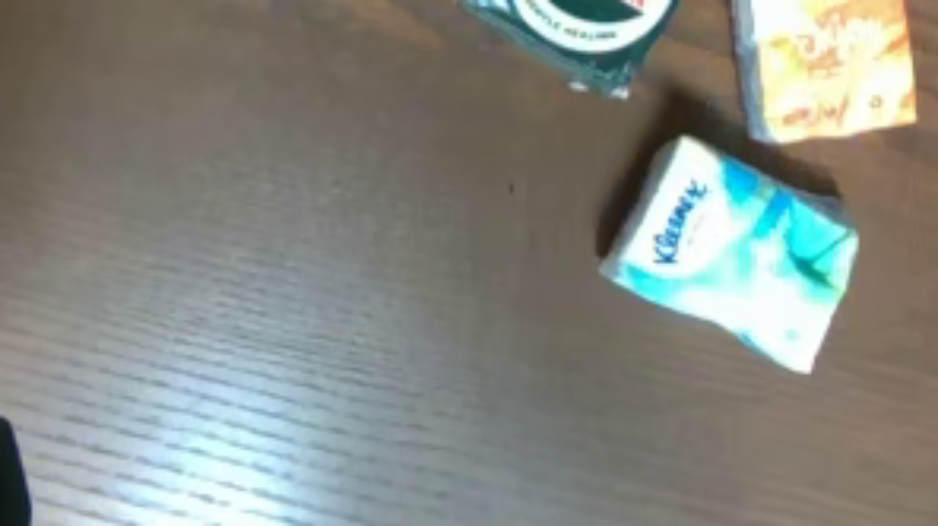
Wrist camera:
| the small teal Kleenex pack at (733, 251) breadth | 4.8 centimetres |
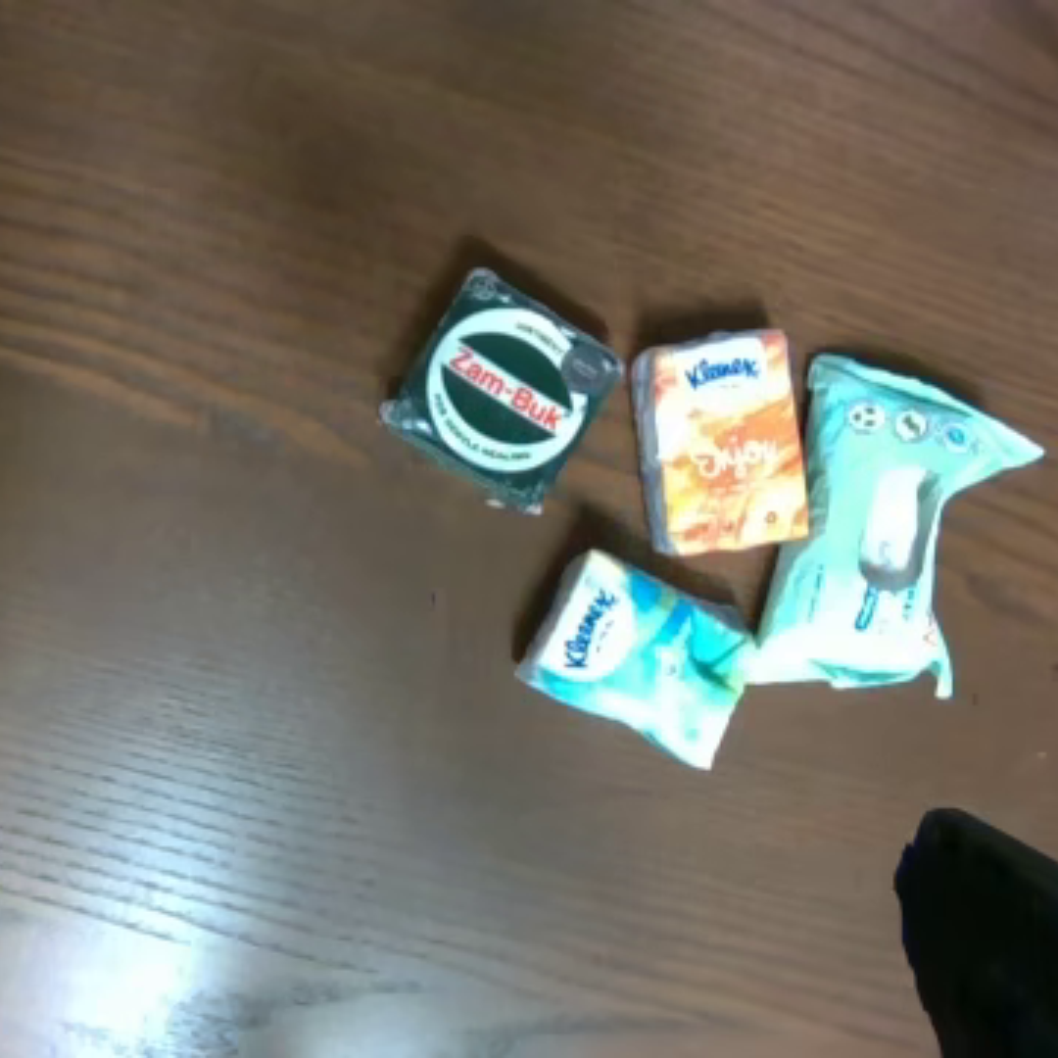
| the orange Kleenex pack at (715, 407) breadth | 5.4 centimetres |
